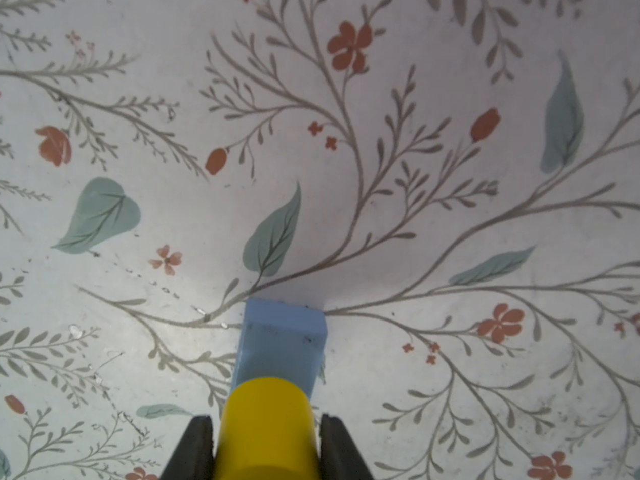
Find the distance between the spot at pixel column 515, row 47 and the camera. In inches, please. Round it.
4 inches
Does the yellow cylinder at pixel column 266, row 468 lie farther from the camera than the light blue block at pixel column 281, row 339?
no
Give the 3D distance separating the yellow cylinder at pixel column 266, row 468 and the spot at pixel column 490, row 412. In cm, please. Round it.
11 centimeters
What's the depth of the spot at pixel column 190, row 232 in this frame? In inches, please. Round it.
4 inches
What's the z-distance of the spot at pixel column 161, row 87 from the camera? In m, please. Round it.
0.10 meters
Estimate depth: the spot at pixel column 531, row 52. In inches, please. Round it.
4 inches
